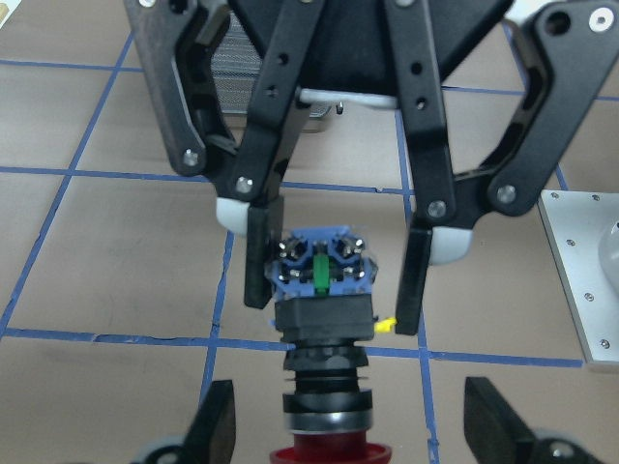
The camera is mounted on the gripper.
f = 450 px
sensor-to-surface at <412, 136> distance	5.1 inches
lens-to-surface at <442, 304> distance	21.6 inches
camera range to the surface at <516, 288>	22.3 inches
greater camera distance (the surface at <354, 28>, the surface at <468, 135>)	the surface at <468, 135>
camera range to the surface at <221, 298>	21.1 inches
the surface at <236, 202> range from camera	5.9 inches
